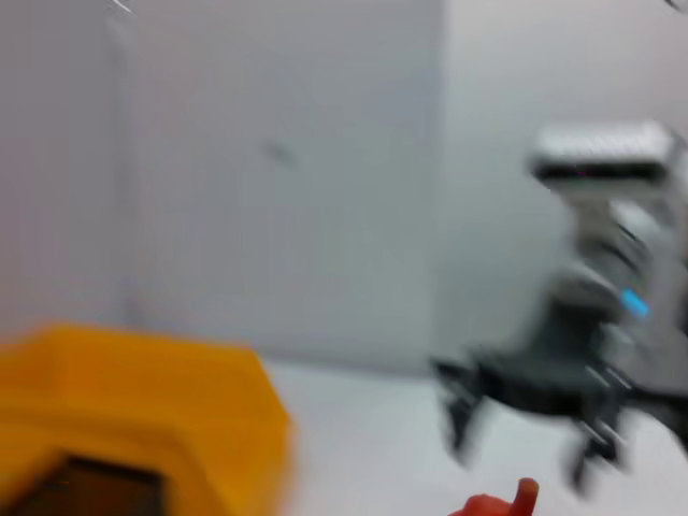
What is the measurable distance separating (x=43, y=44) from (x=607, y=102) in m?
2.154

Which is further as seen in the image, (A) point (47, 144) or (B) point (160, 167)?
(B) point (160, 167)

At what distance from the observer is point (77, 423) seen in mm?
427

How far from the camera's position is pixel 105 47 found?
79.1 centimetres

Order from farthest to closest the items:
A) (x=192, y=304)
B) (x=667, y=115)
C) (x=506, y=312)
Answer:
(x=506, y=312) > (x=667, y=115) > (x=192, y=304)

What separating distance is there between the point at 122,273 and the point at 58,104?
245 mm

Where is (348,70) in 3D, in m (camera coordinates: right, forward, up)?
(0.015, 0.786, 0.228)

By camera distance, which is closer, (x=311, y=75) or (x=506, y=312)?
(x=311, y=75)

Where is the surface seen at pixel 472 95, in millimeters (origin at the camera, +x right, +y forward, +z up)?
(501, 2429, 612)

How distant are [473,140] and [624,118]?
529mm

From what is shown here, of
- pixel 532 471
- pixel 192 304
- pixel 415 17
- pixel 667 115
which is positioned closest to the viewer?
pixel 532 471

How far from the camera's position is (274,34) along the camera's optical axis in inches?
31.02

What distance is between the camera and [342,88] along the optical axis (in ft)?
2.599

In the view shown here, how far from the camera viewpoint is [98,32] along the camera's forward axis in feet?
2.533

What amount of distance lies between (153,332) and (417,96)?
47.1 cm

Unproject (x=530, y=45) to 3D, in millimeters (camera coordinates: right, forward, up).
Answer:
(689, 2348, 766)

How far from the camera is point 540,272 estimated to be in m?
2.597

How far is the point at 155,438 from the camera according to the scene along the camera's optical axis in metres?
0.416

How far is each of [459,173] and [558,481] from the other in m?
2.025

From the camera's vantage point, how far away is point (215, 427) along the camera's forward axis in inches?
21.34

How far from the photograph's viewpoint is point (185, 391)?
546 millimetres

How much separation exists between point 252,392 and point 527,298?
88.96 inches
